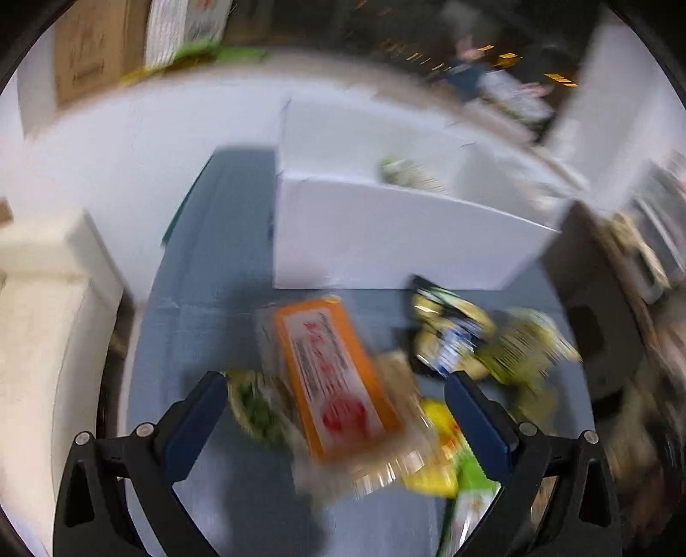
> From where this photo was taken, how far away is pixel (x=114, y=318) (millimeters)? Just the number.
559
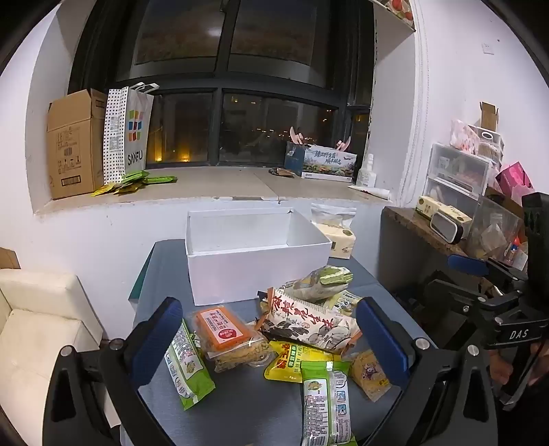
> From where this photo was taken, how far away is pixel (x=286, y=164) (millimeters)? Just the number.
1081
